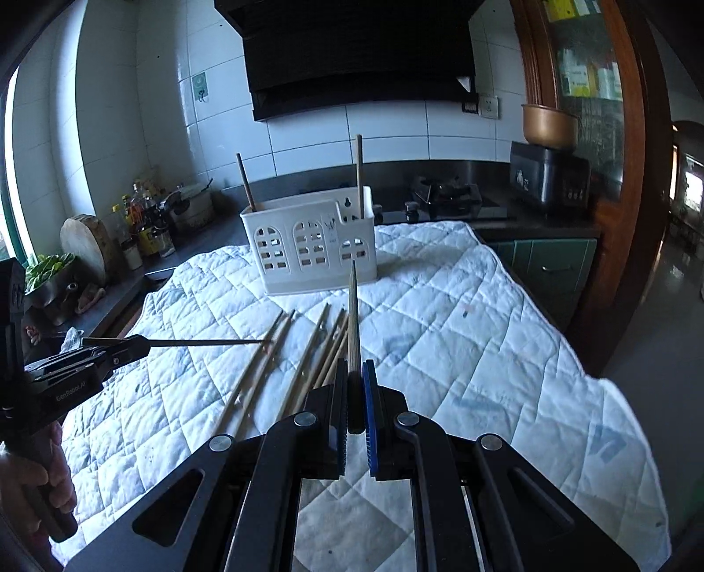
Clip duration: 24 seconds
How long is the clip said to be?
24 seconds
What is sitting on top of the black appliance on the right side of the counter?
It is a copper-colored metal pot.
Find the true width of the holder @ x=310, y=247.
189 mm.
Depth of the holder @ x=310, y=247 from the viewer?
392 mm.
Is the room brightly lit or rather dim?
Rather dim, with bluish daylight
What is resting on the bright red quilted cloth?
The quilted cloth is white, not red; chopsticks and a basket are on it.
